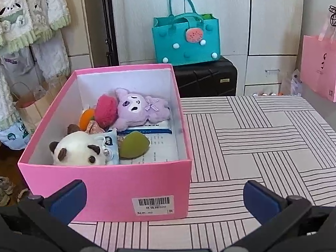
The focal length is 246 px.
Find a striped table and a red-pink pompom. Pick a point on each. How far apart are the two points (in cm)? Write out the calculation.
Striped table: at (276, 146), depth: about 42.7 cm
Red-pink pompom: at (105, 110), depth: about 44.7 cm
Difference in the image plane: about 32.7 cm
Depth difference = 44.7 - 42.7 = 2.0 cm
Total distance = sqrt(difference in the image plane^2 + depth difference^2) = sqrt(32.7^2 + 2.0^2) = 32.8 cm
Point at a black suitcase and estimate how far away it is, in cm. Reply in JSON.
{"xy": [207, 79], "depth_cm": 107.9}
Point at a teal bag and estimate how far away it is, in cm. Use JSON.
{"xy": [187, 36], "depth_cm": 99.1}
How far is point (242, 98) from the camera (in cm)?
57.8
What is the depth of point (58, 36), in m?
1.16
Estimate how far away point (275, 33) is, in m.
1.20
